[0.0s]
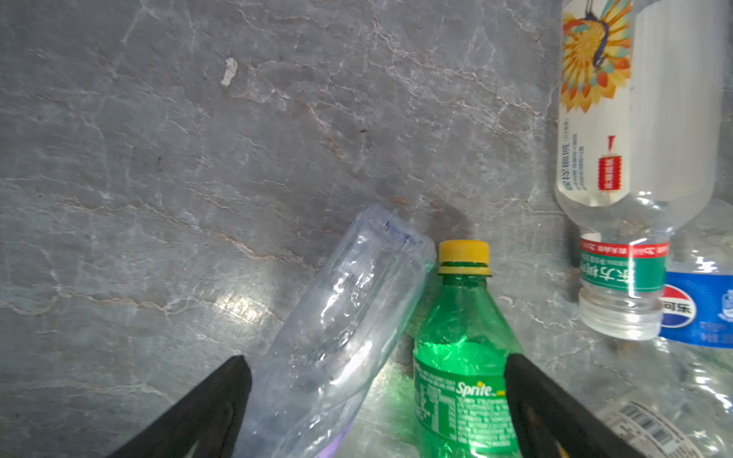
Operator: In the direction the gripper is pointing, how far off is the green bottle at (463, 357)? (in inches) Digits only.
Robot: 1.1
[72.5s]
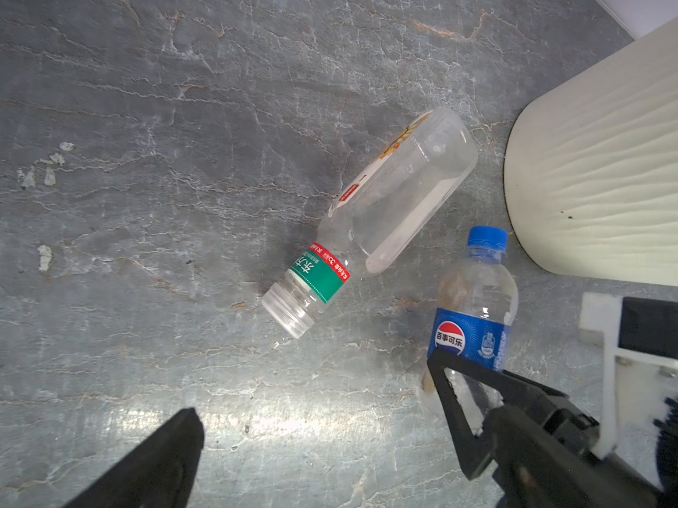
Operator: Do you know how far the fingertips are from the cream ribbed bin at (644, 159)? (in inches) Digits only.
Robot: 11.9
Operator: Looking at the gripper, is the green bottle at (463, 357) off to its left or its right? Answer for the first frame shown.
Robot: right
